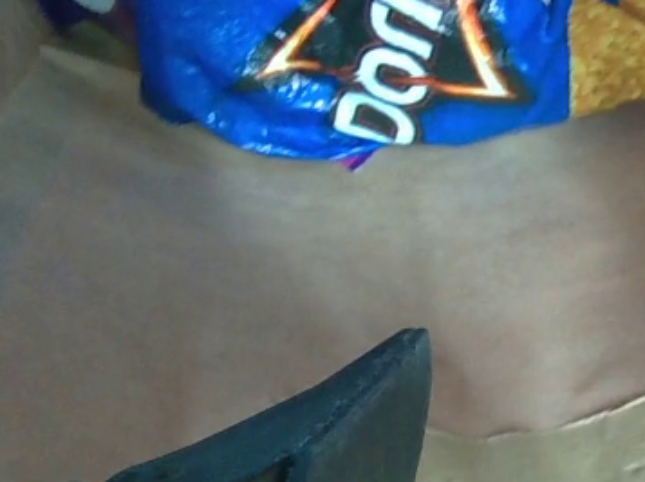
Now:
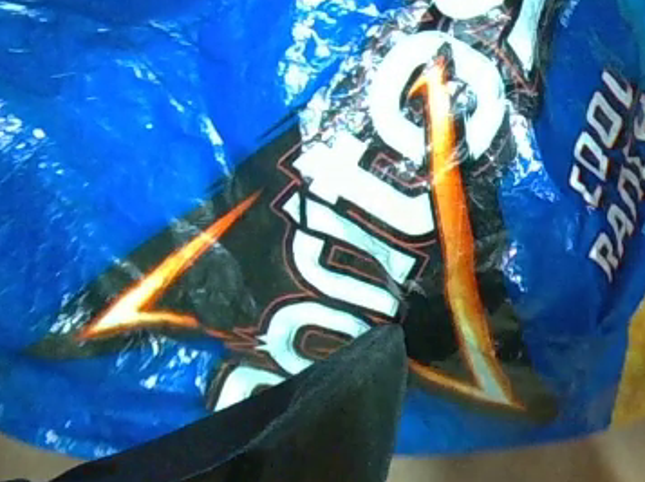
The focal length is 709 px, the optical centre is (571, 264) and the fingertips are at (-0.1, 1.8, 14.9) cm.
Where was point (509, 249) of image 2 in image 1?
out of view
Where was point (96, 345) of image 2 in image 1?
[265, 83]
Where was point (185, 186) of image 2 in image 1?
out of view
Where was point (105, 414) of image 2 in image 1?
[274, 129]
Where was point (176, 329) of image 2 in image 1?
[308, 71]
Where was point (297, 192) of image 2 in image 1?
out of view
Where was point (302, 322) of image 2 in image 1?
[379, 61]
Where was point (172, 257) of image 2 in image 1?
[302, 25]
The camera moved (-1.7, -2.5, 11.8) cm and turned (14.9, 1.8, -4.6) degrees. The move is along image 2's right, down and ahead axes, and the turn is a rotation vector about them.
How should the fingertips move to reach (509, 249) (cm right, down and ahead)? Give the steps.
Same point in image 1: out of view, so can't triangulate
Depth by eye ≈ 12.7 cm
Right of the camera = (x − centre x) × depth ÷ focal length = (509 − 571) × 12.7 ÷ 709 = -1.1 cm
Down from the camera = (y − centre y) × depth ÷ focal length = (249 − 264) × 12.7 ÷ 709 = -0.3 cm
From the fingertips = (right, down, depth) − fingertips = (-1.1, -0.3, 12.7) − (-0.1, 1.8, 14.9) = (-1.0, -2.1, -2.2) cm
Between the fingers? no
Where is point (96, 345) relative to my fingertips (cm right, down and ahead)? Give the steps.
Same point in image 1: (265, 83)
Lens distortion: small
With the camera's turn undone = (265, 83) rotated by (-14.9, -1.8, 4.6) degrees = (258, 246)
Shift in x = 258 − 96 = 162 px
Pixels from centre = 258 − 571 = -313 px
Depth = (focal length × move right − pixels from centre × move ahead) ÷ shift = (709 × (-1.7) − (-313) × 11.8) ÷ 162 = (-1205.3 − (-3693.4)) ÷ 162 = 2488.1 ÷ 162 = 15.4 cm
Right of the camera ≈ -10.5 cm
Down from the camera ≈ 1.8 cm
From the fingertips = (right, down, depth) − fingertips = (-10.5, 1.8, 15.4) − (-0.1, 1.8, 14.9) = (-10.4, 0.0, 0.5) cm
Between the fingers? no
